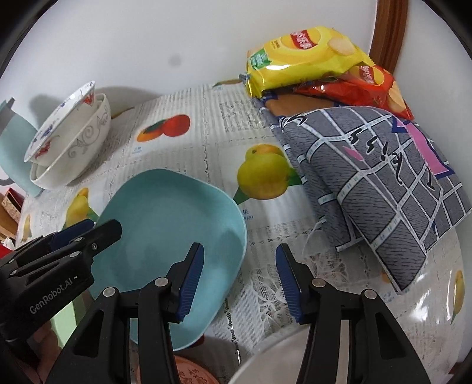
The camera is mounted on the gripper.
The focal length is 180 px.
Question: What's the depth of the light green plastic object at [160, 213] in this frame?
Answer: about 16.3 centimeters

